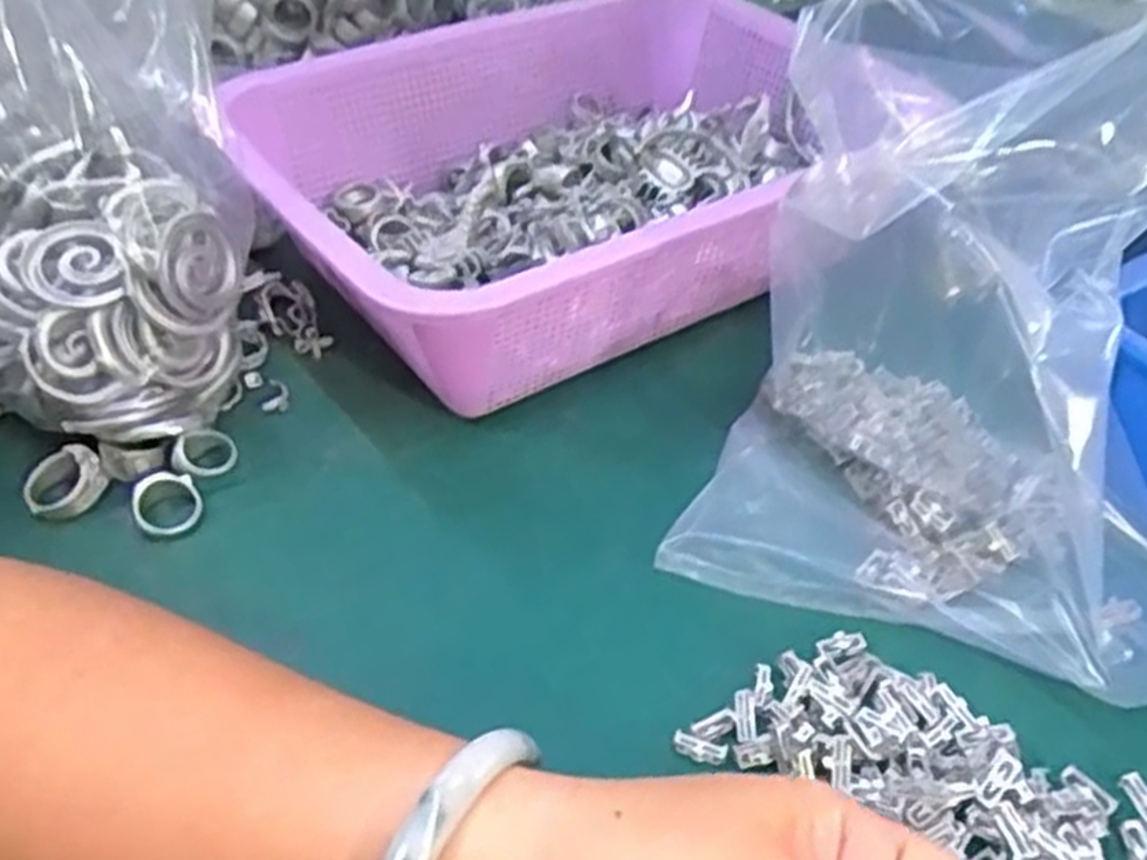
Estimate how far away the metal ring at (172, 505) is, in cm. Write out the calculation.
Edge pixels: (130, 504), (204, 504)
Real size ≈ 2.7 cm
Apparent size = 204 - 130 = 74 px
Focal length ≈ 1020 px
Distance = focal length × real size / apparent size = 1020 × 2.7 / 74 = 37.2 cm
